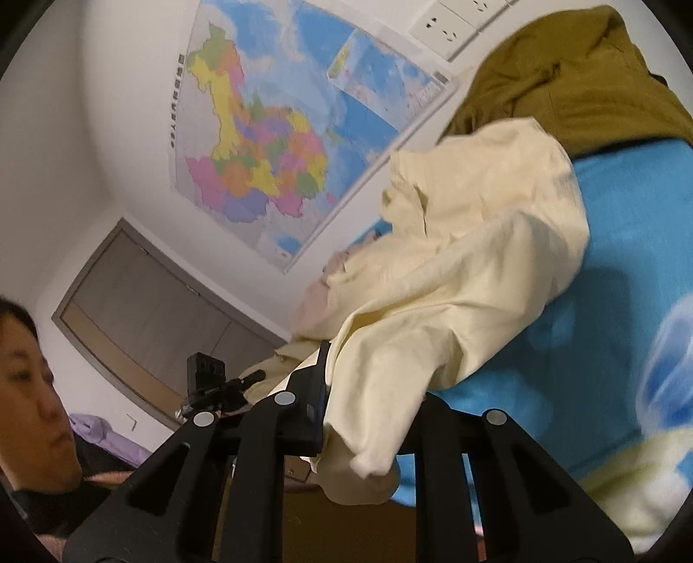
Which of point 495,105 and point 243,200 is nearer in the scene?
point 495,105

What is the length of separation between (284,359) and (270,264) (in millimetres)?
723

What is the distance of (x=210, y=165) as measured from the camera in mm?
712

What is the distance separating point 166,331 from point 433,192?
5.534 ft

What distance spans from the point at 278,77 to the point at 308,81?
0.070 metres

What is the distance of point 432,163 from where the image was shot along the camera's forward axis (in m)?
0.344

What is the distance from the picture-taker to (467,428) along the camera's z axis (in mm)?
67

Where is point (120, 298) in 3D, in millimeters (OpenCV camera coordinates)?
(-1482, 81, 1273)

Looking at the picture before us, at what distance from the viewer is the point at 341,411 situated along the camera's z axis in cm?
7.5

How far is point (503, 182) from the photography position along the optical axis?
21.2 cm

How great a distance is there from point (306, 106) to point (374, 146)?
0.169 m

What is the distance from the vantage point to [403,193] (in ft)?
1.366

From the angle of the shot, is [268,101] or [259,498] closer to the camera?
[259,498]

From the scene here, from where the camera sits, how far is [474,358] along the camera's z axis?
88mm

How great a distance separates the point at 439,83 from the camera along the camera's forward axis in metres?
0.345

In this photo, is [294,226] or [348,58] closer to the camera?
[348,58]

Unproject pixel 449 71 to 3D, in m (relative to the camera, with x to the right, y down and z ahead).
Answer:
(0.169, -0.358, 0.318)
